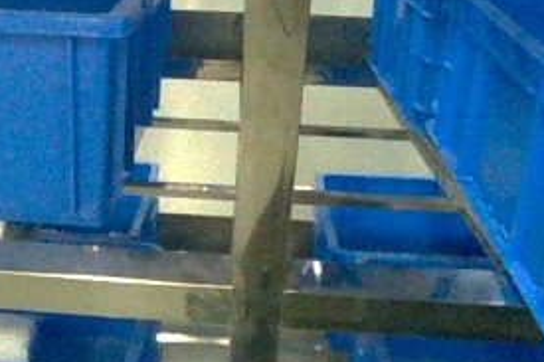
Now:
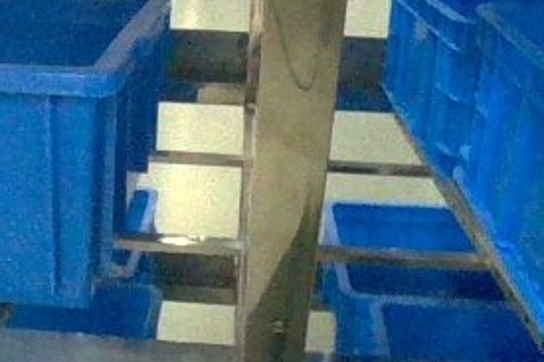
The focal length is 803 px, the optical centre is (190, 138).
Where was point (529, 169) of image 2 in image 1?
[485, 109]
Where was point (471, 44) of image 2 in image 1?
[440, 9]
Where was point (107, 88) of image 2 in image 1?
[121, 30]
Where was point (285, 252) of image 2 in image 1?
[270, 160]
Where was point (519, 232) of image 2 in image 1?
[478, 166]
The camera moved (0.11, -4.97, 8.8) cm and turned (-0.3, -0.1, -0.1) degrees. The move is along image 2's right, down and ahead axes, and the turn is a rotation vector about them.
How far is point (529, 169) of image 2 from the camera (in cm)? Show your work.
Same point in image 1: (485, 109)
Lens distortion: small
With the camera's turn undone = (485, 109) rotated by (0.3, 0.1, 0.1) degrees = (487, 105)
Shift in y = 105 − 169 = -64 px
Pixels from centre = 105 − 138 = -33 px
Depth = (focal length × move down − pixels from centre × move ahead) / shift = (803 × (-4.97) − (-33) × 8.8) / (-64) = (-3990.91 − (-290.4)) / (-64) = -3700.51 / (-64) = 57.8 cm
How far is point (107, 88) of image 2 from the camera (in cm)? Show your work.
Same point in image 1: (121, 30)
Lens distortion: small
With the camera's turn undone = (121, 30) rotated by (0.3, 0.1, 0.1) degrees = (123, 26)
Shift in y = 26 − 88 = -62 px
Pixels from centre = 26 − 138 = -112 px
Depth = (focal length × move down − pixels from centre × move ahead) / shift = (803 × (-4.97) − (-112) × 8.8) / (-62) = (-3990.91 − (-985.6)) / (-62) = -3005.31 / (-62) = 48.5 cm
